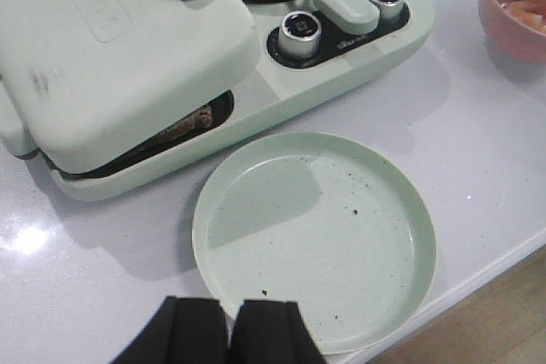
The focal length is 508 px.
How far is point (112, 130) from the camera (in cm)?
32.4
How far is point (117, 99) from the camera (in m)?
0.323
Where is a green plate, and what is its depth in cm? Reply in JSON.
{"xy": [314, 238], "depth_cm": 40.1}
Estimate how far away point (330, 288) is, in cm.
38.4
